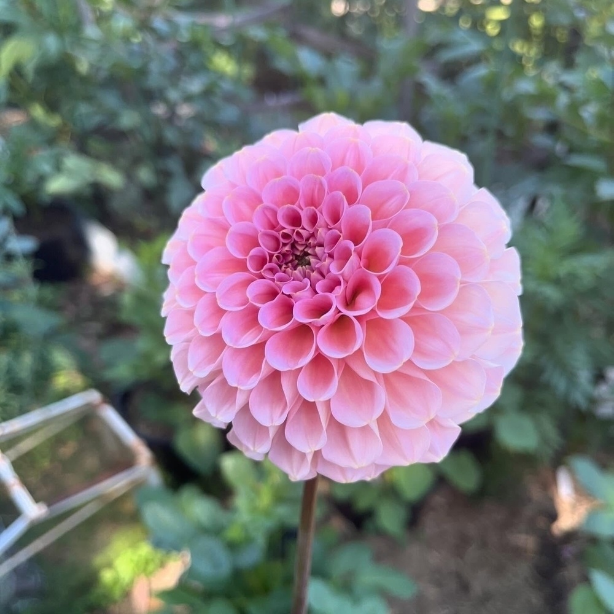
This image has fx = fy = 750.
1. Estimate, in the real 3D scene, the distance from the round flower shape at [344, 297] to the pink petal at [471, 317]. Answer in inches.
about 1.5 inches
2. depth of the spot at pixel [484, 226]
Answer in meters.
about 0.228 meters
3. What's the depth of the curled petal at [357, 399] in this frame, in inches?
about 8.6 inches
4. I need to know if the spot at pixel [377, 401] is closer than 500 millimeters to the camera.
yes
